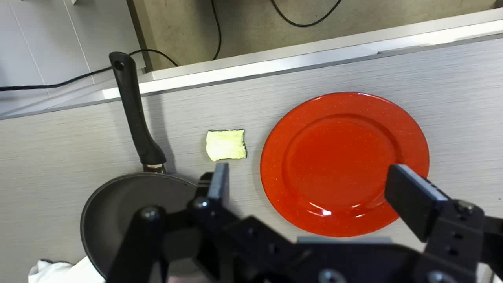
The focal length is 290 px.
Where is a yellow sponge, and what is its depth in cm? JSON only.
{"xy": [226, 147], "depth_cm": 48.1}
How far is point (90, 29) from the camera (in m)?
1.017
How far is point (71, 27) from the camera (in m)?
0.916
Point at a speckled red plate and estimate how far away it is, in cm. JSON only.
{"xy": [348, 134], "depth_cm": 45.7}
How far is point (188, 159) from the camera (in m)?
0.518
